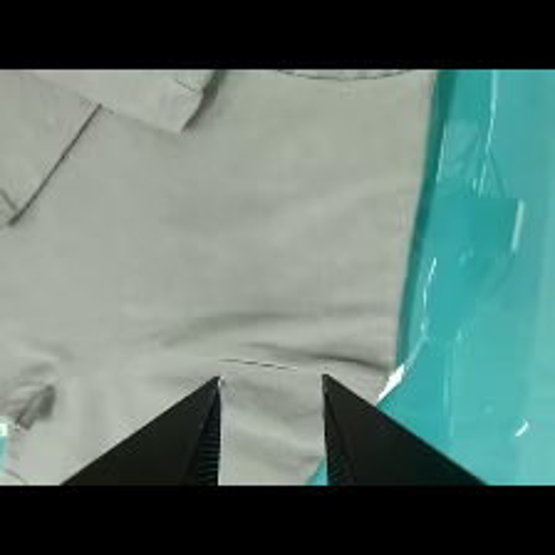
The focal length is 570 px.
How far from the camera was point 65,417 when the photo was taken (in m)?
0.364

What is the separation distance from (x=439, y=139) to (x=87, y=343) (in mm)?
221

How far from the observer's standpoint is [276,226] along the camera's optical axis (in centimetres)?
28.1

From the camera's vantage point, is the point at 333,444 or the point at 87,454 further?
the point at 87,454

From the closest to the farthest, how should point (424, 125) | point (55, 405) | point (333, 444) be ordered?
1. point (333, 444)
2. point (424, 125)
3. point (55, 405)

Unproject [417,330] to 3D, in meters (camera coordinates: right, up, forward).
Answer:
(0.087, -0.011, 0.281)

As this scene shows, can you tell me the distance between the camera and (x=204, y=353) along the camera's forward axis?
0.317 meters

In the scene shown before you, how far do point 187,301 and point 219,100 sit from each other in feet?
0.343

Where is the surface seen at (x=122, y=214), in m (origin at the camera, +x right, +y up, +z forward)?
(-0.063, 0.050, 0.301)

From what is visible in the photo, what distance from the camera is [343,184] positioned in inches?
10.47

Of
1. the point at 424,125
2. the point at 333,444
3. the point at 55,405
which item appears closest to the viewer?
the point at 333,444

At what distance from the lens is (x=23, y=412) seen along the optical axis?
1.215ft

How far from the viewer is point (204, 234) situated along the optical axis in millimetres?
293

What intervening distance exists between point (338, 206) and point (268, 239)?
3.8 cm

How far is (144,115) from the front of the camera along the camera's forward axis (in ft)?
0.912

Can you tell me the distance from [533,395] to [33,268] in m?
0.275

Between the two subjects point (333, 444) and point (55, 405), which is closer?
point (333, 444)

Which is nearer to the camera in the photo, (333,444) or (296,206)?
(333,444)

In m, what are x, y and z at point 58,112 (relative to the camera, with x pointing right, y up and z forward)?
(-0.093, 0.100, 0.290)

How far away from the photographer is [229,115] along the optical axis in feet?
0.883

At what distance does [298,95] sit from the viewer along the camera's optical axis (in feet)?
0.848

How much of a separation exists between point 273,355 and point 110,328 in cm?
9.8

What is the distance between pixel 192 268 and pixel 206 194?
1.61 inches
